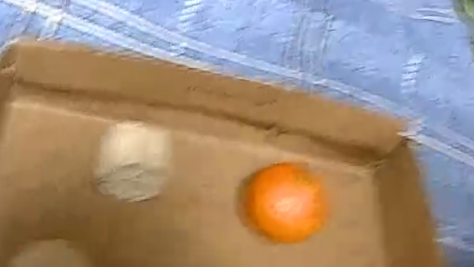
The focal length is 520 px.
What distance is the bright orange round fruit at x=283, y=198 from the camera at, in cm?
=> 21.6
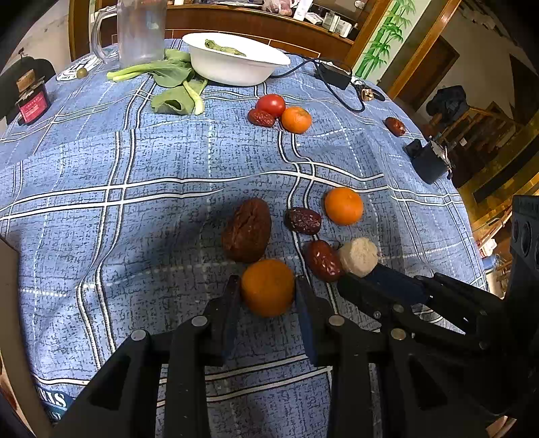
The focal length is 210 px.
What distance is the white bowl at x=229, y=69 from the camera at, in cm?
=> 18.8
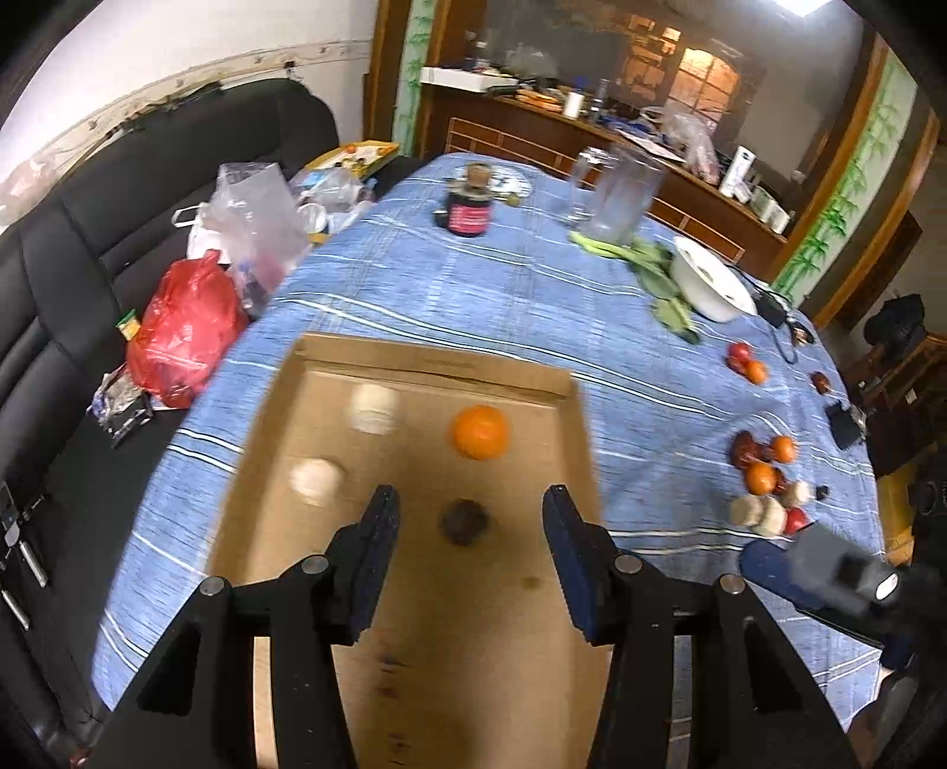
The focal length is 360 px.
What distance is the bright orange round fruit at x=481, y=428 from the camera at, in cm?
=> 22.6
